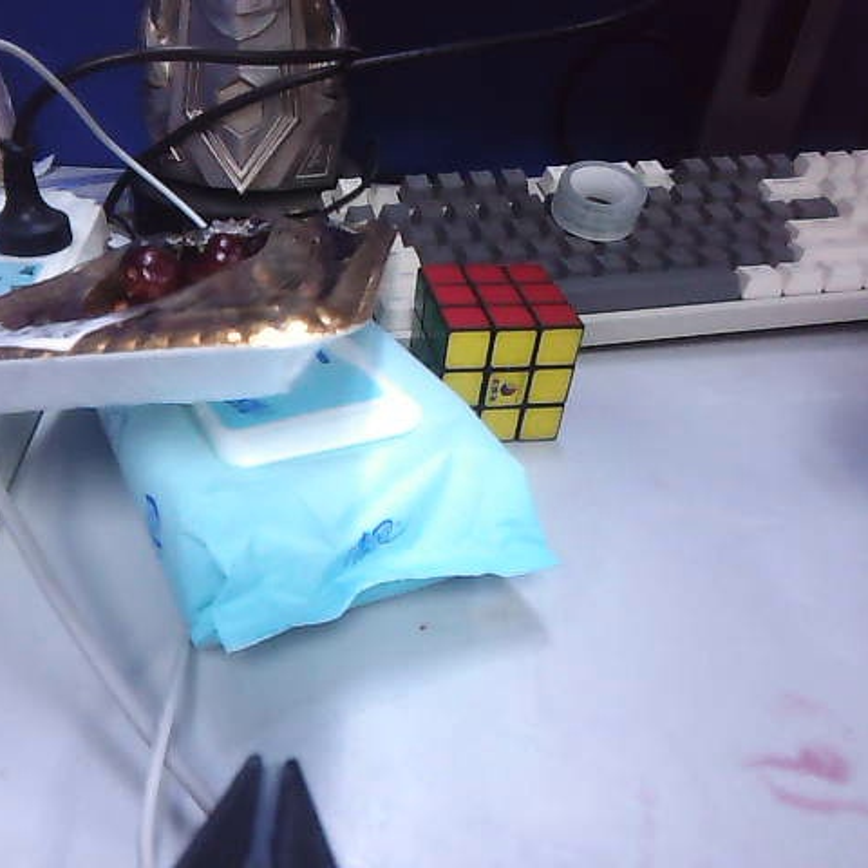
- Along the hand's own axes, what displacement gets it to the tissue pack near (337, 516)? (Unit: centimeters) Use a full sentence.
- You'd move 0.3 cm to the right, 6.3 cm down and 14.1 cm forward.
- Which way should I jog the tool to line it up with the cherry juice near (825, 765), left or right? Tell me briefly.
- Right, I think.
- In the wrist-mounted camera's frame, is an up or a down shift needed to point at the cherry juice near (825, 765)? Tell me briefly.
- Go down to aim at the cherry juice near (825, 765).
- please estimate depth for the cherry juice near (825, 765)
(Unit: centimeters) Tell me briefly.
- It's about 23.4 cm away.
